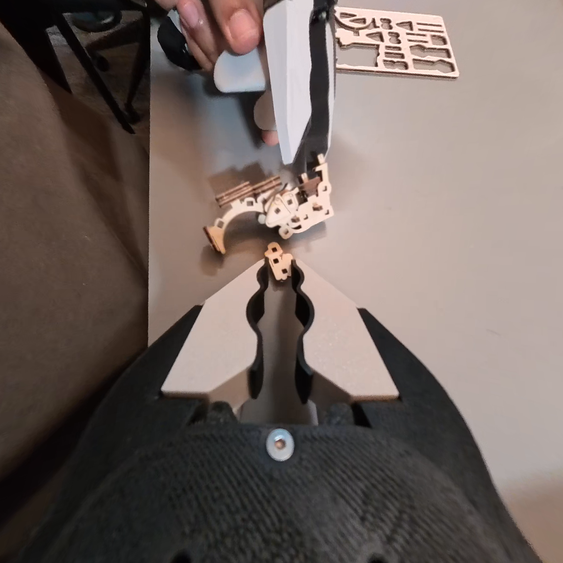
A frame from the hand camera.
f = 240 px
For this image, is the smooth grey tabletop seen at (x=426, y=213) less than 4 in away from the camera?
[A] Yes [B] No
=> [B]
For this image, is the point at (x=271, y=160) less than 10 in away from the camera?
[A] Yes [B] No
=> [A]
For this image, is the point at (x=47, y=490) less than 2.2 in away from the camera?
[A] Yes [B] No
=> [B]
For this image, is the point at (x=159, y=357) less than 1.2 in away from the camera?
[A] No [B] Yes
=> [A]
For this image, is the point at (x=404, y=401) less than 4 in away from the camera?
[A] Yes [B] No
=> [A]
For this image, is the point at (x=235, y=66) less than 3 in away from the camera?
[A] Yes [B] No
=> [B]
